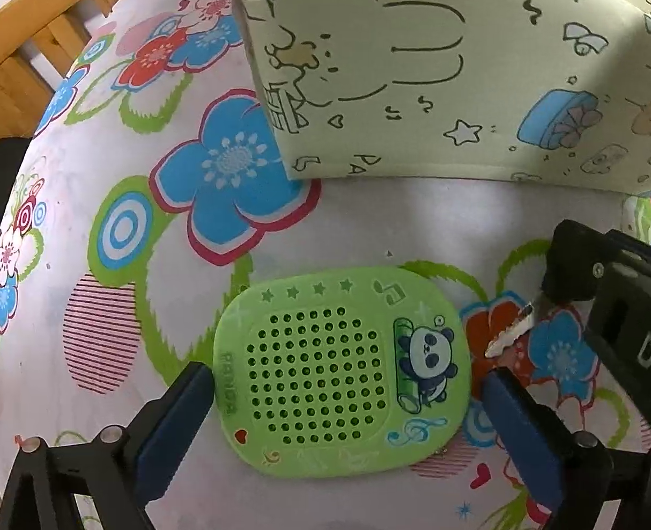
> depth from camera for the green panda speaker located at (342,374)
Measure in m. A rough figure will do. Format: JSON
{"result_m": 0.10}
